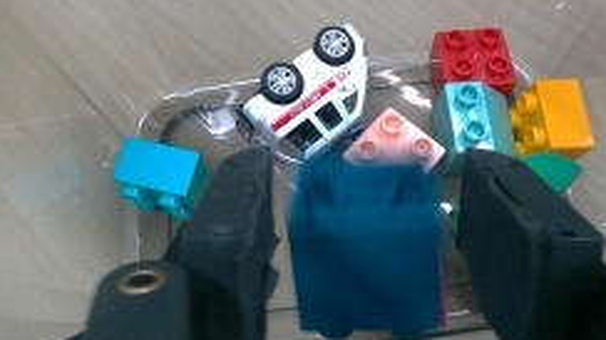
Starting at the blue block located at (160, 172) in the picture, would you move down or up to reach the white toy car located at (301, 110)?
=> up
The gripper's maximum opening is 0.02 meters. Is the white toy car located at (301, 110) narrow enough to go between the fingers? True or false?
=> false
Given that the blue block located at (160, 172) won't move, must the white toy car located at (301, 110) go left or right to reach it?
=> left
